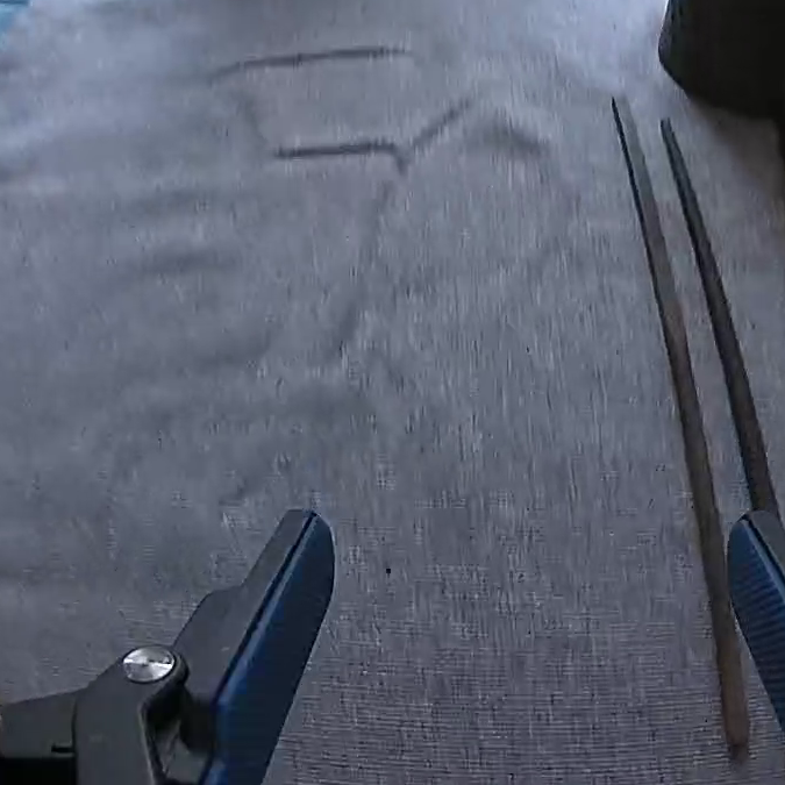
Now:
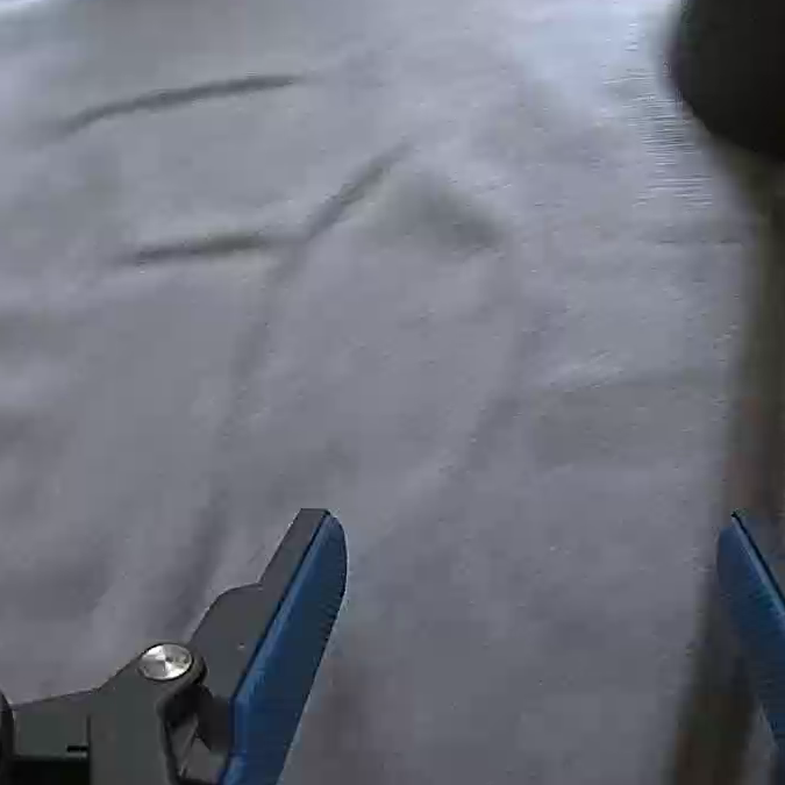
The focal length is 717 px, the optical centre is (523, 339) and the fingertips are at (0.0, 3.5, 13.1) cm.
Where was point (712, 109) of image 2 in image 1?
[691, 80]
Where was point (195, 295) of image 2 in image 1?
[336, 179]
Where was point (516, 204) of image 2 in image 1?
[557, 133]
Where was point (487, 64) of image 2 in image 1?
[531, 48]
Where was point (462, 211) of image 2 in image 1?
[521, 134]
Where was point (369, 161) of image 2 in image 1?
[451, 102]
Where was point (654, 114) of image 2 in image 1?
[653, 86]
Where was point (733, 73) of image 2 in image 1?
[705, 54]
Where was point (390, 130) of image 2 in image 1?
[464, 85]
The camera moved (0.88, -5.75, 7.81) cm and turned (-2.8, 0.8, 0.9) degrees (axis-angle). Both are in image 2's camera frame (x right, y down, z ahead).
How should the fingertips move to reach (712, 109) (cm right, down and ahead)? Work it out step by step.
Same point in image 1: (691, 80)
Lens distortion: too large to triangulate
Depth ≈ 21.0 cm
Right of the camera ≈ 5.9 cm
Down from the camera ≈ -7.2 cm
Offset = (right, down, depth) − fingertips = (5.9, -7.2, 21.0) − (0.0, 3.5, 13.1) = (5.9, -10.7, 7.9) cm
If I closed now, would that point be between the fingertips? no
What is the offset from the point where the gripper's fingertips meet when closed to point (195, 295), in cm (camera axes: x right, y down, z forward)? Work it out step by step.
Same point in image 1: (336, 179)
Lens distortion: noticeable, but triangulation still works here
Corrected for the turn = (336, 179) rotated by (2.8, -0.8, -0.9) degrees = (320, 144)
Parallax in y = 144 − 295 = -151 px
Pixels from centre = 144 − 339 = -195 px
Depth = (focal length × move down − pixels from centre × move ahead) / parallax = (717 × (-5.75) − (-195) × 7.81) / (-151) = (-4122.75 − (-1522.95)) / (-151) = -2599.8 / (-151) = 17.2 cm
Right of the camera ≈ -8.5 cm
Down from the camera ≈ -1.1 cm
Offset = (right, down, depth) − fingertips = (-8.5, -1.1, 17.2) − (0.0, 3.5, 13.1) = (-8.5, -4.6, 4.1) cm
If I closed now, would that point be between the fingertips? no
